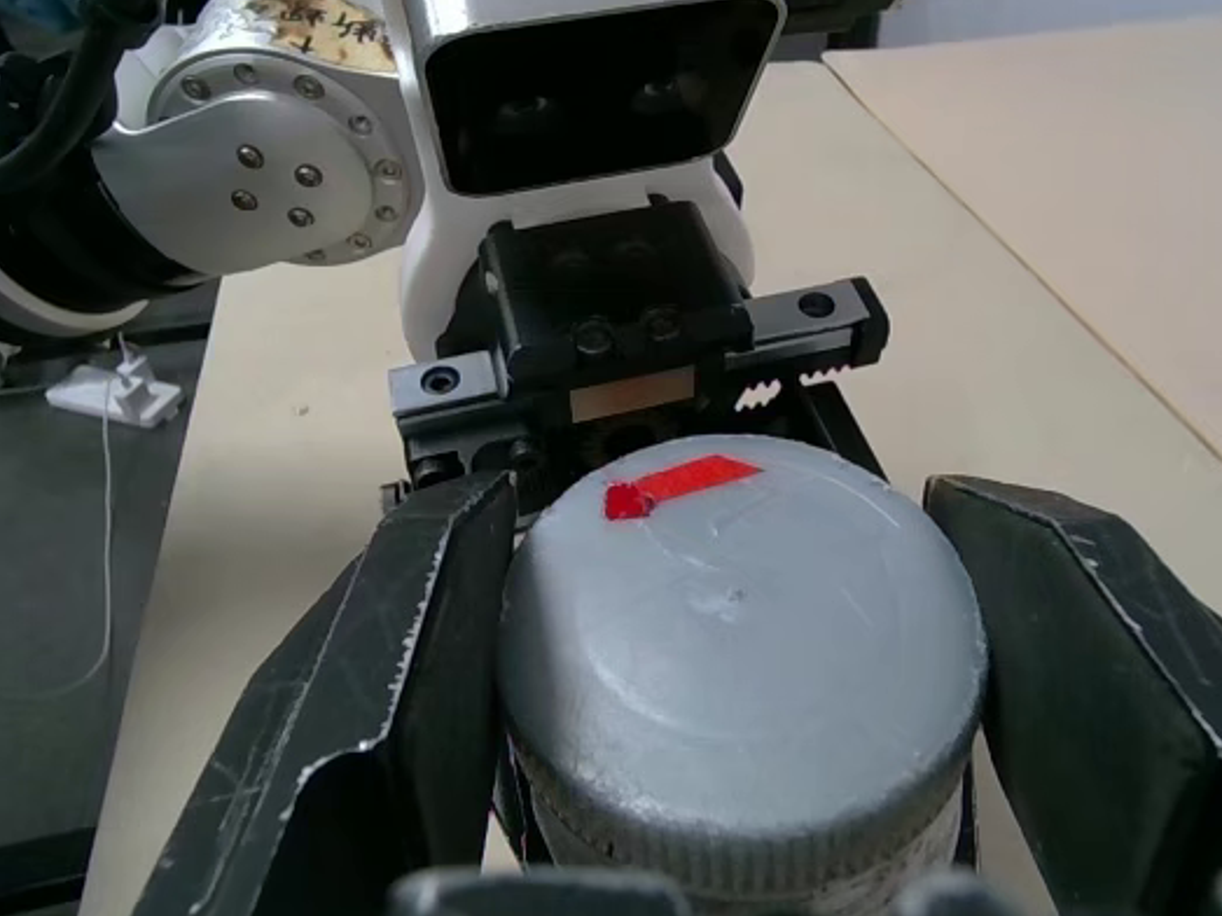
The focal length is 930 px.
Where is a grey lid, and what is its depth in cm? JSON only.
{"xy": [744, 671], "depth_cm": 8.0}
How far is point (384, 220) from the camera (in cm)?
21.5
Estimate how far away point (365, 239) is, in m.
0.221
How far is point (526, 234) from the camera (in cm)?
13.7
